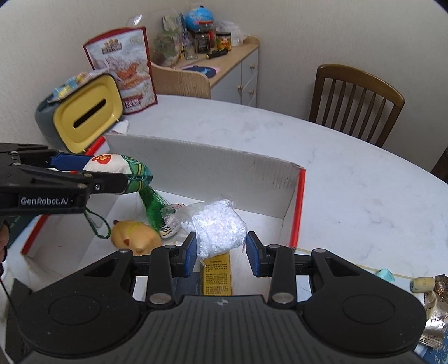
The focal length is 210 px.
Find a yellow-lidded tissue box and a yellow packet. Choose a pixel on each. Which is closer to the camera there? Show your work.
Yellow-lidded tissue box: pixel (87, 115), depth: about 36.7 cm
Yellow packet: pixel (217, 277), depth: about 21.6 cm
Compare the depths: 21.6 < 36.7
Answer: yellow packet
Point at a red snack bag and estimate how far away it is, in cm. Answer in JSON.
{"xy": [123, 70], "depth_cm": 40.5}
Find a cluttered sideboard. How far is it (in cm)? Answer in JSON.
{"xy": [221, 59], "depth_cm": 67.3}
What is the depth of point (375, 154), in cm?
37.9
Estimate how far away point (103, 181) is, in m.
0.165
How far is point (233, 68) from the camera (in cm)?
63.7
